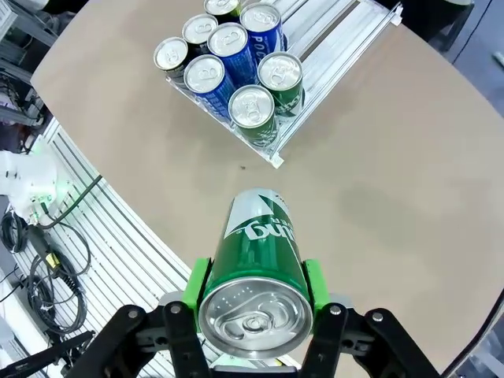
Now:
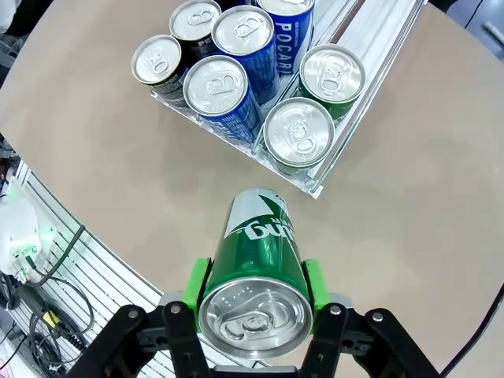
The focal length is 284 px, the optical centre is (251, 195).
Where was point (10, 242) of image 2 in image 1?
[30, 187]
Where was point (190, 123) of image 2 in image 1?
[192, 103]
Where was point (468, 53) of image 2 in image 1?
[430, 67]
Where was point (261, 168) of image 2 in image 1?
[238, 142]
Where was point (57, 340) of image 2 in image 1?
[53, 282]
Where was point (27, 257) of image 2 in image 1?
[42, 204]
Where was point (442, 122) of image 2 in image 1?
[392, 121]
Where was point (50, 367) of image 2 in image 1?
[42, 306]
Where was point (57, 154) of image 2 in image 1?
[86, 117]
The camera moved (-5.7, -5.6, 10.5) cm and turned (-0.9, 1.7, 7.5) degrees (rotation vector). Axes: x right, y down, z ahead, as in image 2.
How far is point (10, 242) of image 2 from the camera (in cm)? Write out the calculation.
In image 1: (30, 187)
Lens distortion: too large to triangulate
Depth ≈ 45.4 cm
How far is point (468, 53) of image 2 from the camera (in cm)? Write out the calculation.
In image 1: (430, 67)
Lens distortion: too large to triangulate
Depth ≈ 30.0 cm
